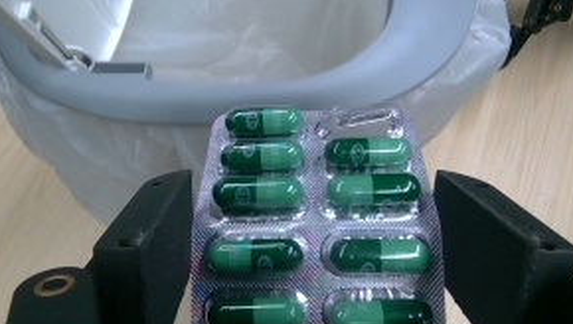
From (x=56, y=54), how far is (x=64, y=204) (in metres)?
0.291

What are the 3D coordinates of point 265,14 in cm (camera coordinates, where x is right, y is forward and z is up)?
(-1.4, 29.6, 10.1)

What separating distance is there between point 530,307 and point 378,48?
0.374 feet

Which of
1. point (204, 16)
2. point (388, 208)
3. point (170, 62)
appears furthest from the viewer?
point (204, 16)

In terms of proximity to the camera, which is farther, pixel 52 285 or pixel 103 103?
pixel 103 103

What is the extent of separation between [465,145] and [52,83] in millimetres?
374

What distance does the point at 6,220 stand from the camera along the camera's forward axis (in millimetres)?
398

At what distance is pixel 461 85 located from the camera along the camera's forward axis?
0.583 ft

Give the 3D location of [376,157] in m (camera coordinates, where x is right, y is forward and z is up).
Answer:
(0.020, 0.095, 0.001)

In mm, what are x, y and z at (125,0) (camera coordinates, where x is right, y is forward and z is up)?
(-81, 216, 81)

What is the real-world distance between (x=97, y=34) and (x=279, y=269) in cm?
15.5

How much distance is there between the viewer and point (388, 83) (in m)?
0.160

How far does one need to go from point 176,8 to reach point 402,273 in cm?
24.7

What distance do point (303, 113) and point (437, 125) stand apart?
103mm

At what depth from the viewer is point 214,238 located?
87 millimetres

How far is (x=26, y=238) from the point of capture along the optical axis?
390 millimetres

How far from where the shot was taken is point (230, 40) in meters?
0.300

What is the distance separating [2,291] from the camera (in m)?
0.369

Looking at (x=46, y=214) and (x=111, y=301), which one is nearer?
(x=111, y=301)

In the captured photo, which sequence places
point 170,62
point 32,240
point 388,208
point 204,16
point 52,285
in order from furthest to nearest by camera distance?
1. point 32,240
2. point 204,16
3. point 170,62
4. point 388,208
5. point 52,285

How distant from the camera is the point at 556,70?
1.510 ft

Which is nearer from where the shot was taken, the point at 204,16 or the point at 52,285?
the point at 52,285

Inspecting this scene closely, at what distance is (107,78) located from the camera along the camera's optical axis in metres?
0.161
